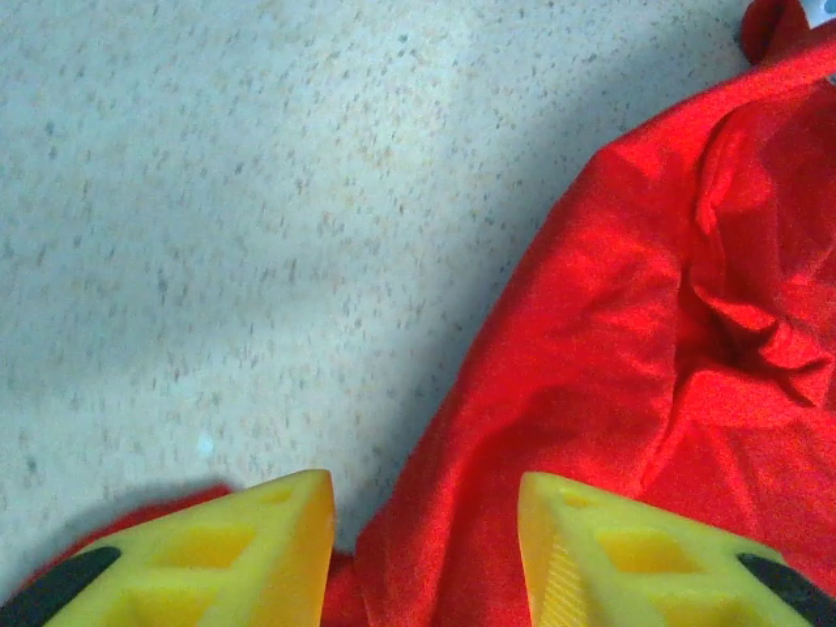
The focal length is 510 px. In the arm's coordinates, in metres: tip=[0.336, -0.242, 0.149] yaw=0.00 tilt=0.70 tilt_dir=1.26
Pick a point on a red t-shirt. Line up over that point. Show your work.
Red t-shirt: at (653, 327)
Spot straight below the gripper: (349, 448)
Offset right in the image ≈ 0.117 m
Offset up in the image ≈ 0.050 m
Image right, in the arm's axes = (cos(yaw), sin(yaw)) = (cos(0.00), sin(0.00)) = (1.000, 0.000)
Image up, in the arm's axes = (-sin(yaw), cos(yaw)) = (0.000, 1.000)
Move = offset right × image right + offset up × image up = 0.117 × (1.000, 0.000) + 0.050 × (0.000, 1.000) = (0.117, 0.050) m
Target = tip + move = (0.336, -0.242) + (0.117, 0.050) = (0.453, -0.192) m
Length of the move = √(0.117² + 0.050²) = 0.127 m
Lined up to begin with (within 0.02 m)? 0.127 ≥ 0.02, so no
